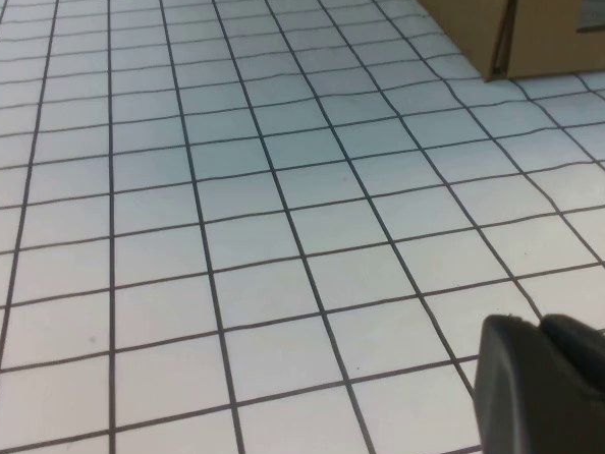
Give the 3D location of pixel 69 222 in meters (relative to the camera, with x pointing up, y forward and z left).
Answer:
(0.003, 0.343, 0.128)

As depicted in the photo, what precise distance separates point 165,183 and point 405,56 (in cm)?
22.3

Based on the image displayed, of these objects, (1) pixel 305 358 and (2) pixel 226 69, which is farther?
(2) pixel 226 69

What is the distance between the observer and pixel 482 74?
0.45 meters

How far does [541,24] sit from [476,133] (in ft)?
0.30

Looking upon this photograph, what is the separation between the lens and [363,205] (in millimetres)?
346

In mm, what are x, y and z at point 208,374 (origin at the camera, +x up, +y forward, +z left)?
(-63, 264, 40)

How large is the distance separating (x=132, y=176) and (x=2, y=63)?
0.681ft

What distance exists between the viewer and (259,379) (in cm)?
26.1

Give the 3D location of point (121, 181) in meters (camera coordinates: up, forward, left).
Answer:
(0.027, 0.370, 0.108)

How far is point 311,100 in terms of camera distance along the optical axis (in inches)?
17.21

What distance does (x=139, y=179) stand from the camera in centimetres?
37.2

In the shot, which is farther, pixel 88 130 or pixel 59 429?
pixel 88 130

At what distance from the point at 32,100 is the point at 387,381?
337 millimetres

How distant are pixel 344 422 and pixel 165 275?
4.71 inches

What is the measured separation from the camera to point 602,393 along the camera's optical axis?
0.09 m

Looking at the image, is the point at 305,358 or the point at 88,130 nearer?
the point at 305,358

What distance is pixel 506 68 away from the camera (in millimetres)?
436

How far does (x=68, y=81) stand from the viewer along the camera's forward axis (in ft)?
1.54

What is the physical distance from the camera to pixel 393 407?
0.817 feet
